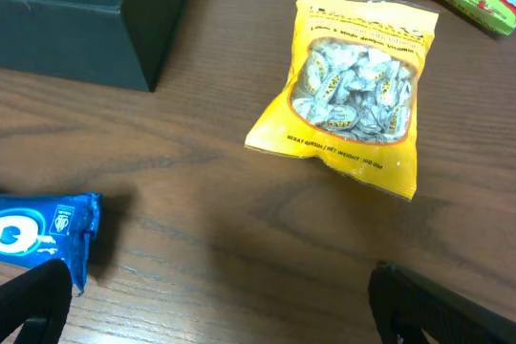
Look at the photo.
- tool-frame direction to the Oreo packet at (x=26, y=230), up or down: down
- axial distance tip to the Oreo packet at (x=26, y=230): 6.7 cm
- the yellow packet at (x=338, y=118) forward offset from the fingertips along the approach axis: 12.5 cm
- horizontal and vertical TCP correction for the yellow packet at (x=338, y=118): 7.7 cm to the right; 1.9 cm up
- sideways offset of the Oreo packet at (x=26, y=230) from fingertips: 10.5 cm to the left
